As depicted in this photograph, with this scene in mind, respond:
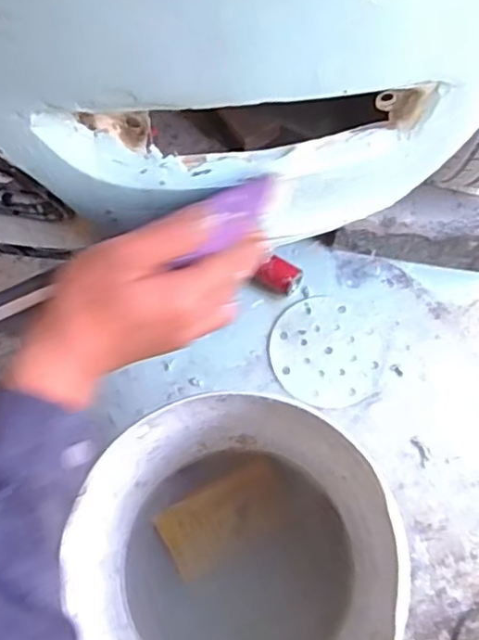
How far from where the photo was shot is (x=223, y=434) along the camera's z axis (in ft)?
2.05

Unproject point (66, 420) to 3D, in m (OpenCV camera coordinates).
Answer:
(-0.103, 0.060, 0.382)

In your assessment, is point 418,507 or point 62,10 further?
point 418,507

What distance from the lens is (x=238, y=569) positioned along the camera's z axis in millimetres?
650

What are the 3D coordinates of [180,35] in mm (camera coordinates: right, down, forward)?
(-31, -150, 337)

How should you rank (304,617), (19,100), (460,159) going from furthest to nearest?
1. (460,159)
2. (304,617)
3. (19,100)

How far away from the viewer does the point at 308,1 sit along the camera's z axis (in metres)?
0.33

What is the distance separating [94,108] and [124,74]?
0.116 feet

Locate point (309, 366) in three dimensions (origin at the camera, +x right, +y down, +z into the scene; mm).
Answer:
(88, 58, 792)

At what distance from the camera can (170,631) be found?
0.63 m

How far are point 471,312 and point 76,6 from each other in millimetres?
646

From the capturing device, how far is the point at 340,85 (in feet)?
1.26

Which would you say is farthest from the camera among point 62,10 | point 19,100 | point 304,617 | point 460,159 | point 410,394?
point 410,394

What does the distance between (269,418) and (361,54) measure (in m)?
0.32

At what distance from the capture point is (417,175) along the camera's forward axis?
51.5 cm

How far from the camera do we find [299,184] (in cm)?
45.9

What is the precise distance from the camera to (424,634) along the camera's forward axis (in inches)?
26.83

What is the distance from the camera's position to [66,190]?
17.54 inches

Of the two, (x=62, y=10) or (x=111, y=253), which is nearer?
(x=62, y=10)

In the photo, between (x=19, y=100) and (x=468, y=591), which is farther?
(x=468, y=591)

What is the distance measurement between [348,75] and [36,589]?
0.34m

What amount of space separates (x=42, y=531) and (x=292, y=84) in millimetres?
293

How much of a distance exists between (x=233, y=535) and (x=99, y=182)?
1.301ft
